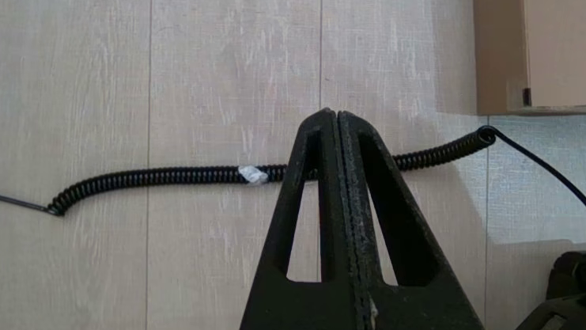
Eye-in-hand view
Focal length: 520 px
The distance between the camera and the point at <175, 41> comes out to 62.2 cm.
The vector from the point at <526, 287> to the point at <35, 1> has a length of 69.5 cm.
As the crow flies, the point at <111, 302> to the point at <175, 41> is 32.6 cm.
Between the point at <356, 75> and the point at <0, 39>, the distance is 43.4 cm.
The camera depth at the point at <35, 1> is 61.4 cm.
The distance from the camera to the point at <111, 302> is 62.4 cm.
